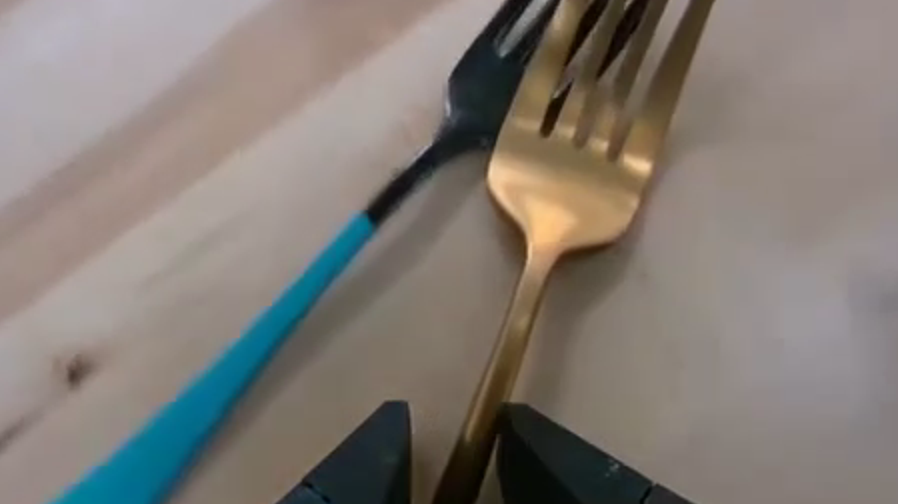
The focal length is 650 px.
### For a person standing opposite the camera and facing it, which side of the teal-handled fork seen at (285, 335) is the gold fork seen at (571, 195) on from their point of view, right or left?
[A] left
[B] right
A

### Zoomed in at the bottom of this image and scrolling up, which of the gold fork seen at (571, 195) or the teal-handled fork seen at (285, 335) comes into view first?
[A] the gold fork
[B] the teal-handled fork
B

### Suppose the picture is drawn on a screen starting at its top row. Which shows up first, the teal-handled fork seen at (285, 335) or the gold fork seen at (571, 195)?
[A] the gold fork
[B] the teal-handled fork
A

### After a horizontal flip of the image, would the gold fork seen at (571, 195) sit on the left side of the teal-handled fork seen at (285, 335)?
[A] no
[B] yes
B

